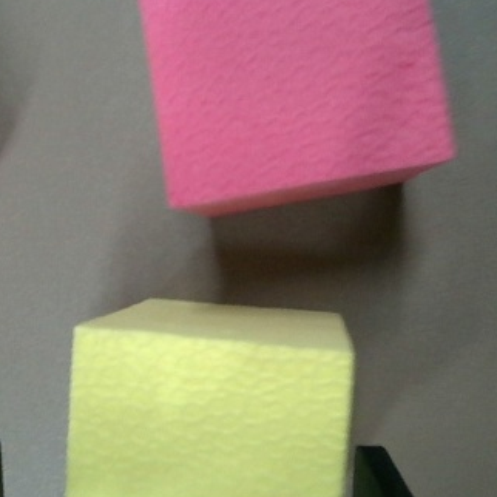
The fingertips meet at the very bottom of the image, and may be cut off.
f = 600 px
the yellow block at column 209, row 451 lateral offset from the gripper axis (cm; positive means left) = -0.9
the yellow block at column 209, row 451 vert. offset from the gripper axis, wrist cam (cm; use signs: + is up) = 2.3
